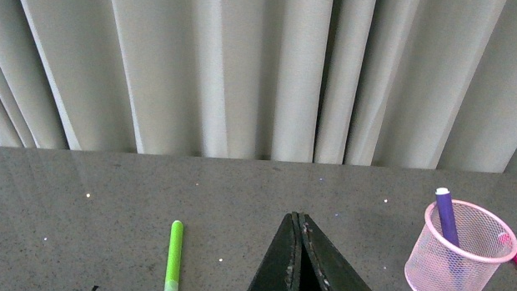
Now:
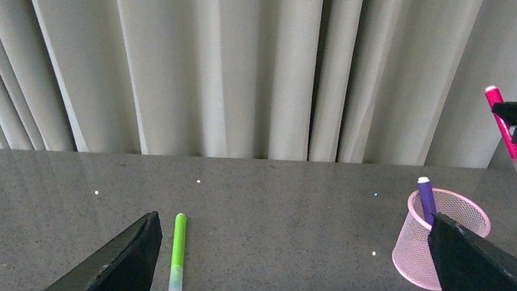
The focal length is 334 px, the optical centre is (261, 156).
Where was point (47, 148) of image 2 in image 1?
[38, 146]
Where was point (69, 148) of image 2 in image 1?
[61, 146]
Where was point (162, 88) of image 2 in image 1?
[159, 84]
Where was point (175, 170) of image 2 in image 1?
[172, 171]
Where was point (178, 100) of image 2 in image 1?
[177, 97]
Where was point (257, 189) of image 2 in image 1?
[259, 194]
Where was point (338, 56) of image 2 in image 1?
[349, 52]
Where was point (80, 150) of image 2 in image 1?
[72, 148]
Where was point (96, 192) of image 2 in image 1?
[87, 194]
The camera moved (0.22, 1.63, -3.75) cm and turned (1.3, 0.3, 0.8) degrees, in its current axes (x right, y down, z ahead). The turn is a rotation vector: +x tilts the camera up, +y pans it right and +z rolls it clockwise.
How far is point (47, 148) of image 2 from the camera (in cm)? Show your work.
Match in image 1: (38, 146)
Lens distortion: small
Corrected for the turn = (38, 146) rotated by (-1.3, -0.3, -0.8) degrees = (35, 157)
Parallax in x = 35 - 47 = -12 px
Pixels from centre = 35 - 261 = -226 px
Depth = (focal length * move right - pixels from centre * move ahead) / parallax = (334 * 0.22 - (-226) * (-3.75)) / (-12) = (73.48 - 847.5) / (-12) = -774.02 / (-12) = 64.5 cm
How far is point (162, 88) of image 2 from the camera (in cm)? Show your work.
Match in image 1: (159, 84)
Lens distortion: small
Corrected for the turn = (159, 84) rotated by (-1.3, -0.3, -0.8) degrees = (157, 93)
Parallax in x = 157 - 162 = -5 px, too small to triangulate
Estimated depth: about 59.6 cm
